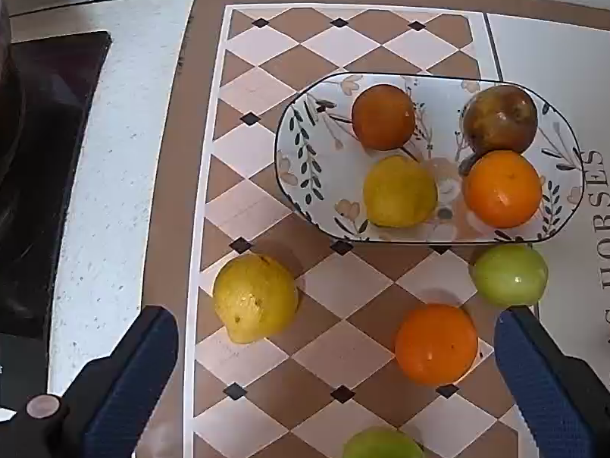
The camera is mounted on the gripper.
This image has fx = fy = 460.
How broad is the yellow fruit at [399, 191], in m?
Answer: 0.056 metres
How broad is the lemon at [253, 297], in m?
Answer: 0.061 metres
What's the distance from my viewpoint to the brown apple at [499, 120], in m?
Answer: Close to 0.361 metres.
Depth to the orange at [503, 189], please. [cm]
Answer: 34.1 centimetres.
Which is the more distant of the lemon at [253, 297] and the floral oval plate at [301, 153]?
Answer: That's the floral oval plate.
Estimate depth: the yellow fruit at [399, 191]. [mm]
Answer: I'd estimate 333 millimetres.
